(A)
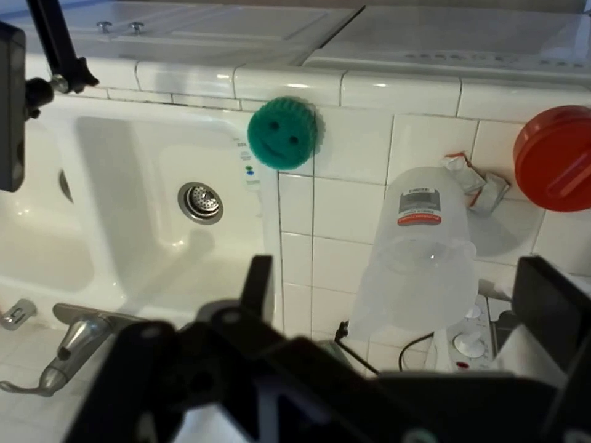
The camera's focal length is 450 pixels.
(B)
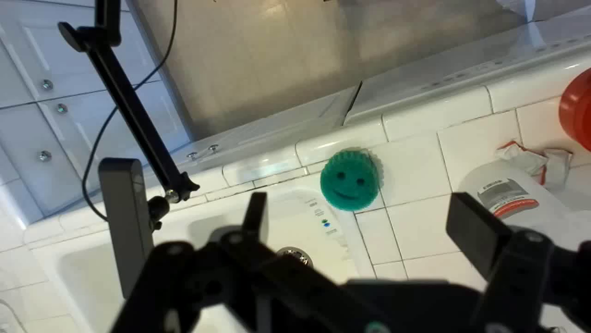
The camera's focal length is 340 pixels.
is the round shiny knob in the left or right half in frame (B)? left
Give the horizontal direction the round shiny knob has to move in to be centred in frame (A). left
